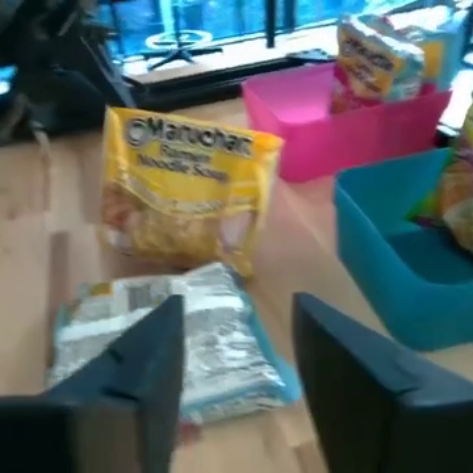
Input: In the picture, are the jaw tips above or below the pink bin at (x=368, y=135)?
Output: The jaw tips appear below the pink bin at (x=368, y=135) in the picture.
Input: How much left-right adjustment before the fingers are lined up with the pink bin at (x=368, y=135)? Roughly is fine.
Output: Close to 15 cm to the right.
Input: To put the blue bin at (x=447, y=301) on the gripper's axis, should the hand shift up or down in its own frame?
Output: Move down.
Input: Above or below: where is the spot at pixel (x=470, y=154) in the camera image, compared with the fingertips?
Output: The spot at pixel (x=470, y=154) appears above the fingertips in the camera image.
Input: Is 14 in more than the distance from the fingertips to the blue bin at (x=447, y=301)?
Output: Yes.
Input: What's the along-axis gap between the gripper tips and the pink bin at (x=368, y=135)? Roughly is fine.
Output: 32 cm along the approach axis.
